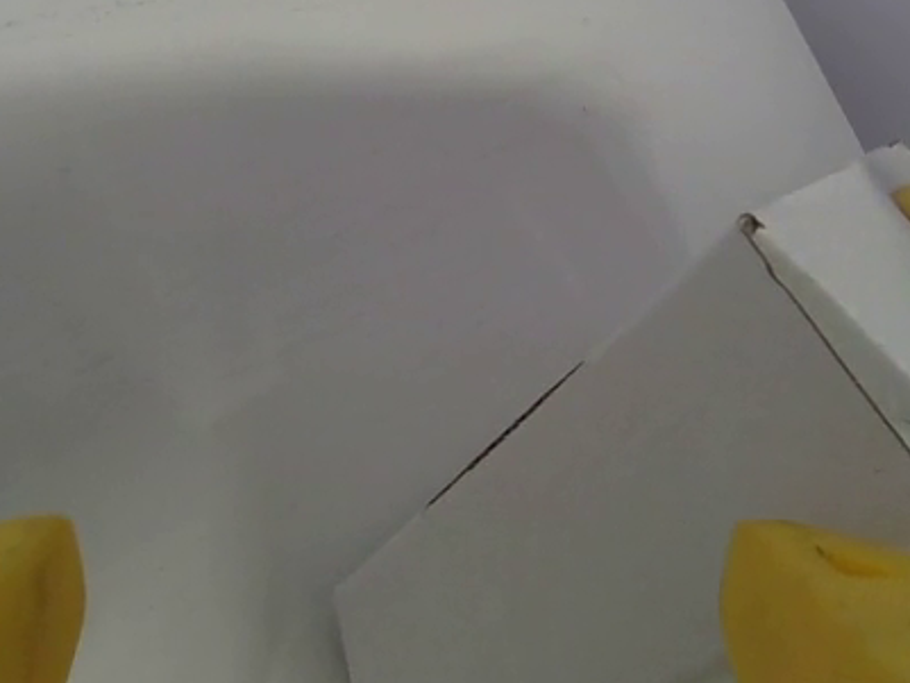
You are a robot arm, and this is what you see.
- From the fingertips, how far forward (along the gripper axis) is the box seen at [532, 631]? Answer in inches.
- 1 in.
